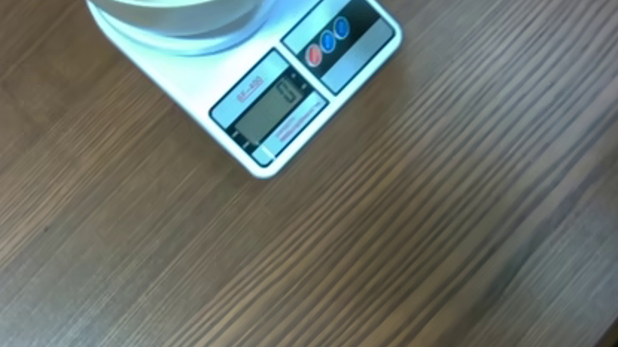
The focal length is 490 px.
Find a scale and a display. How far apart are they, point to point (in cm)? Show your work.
Scale: pixel (264, 76), depth ≈ 33.1 cm
Display: pixel (280, 100), depth ≈ 33.2 cm
Gap across the image ≈ 2.0 cm
Depth gap = 33.2 - 33.1 = 0.1 cm
Total distance = √(gap across the image² + depth gap²) = √(2.0² + 0.1²) = 2.0 cm
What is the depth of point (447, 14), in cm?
36.4
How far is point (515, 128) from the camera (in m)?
0.357
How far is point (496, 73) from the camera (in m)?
0.361
